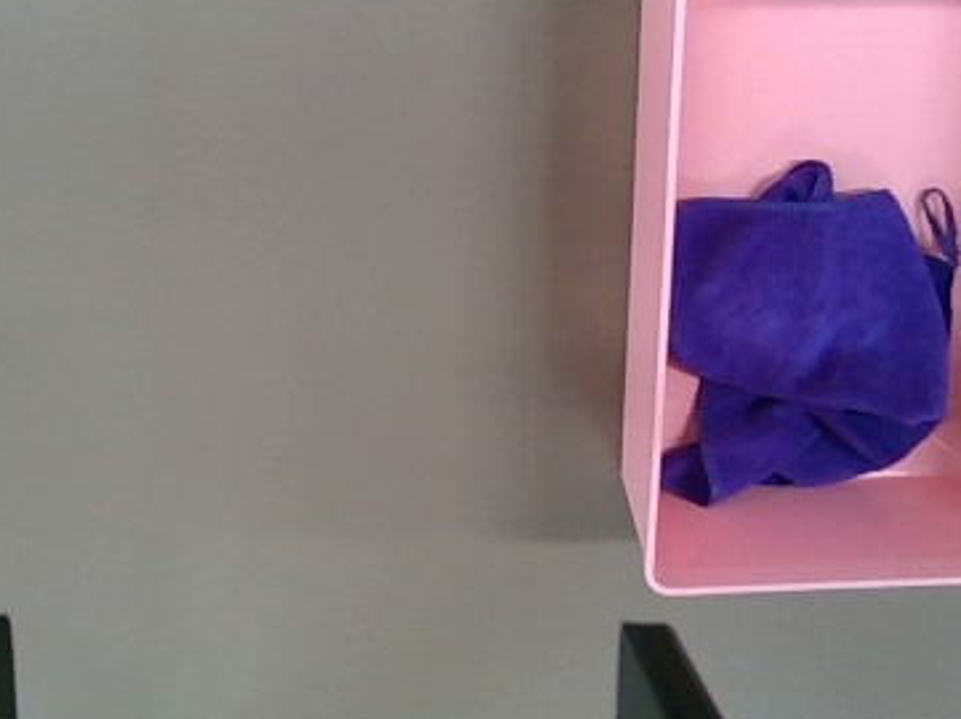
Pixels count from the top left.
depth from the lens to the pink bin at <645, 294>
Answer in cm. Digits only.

55.0

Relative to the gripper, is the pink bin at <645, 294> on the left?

no

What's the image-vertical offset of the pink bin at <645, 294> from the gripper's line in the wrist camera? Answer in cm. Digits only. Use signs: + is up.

0.2

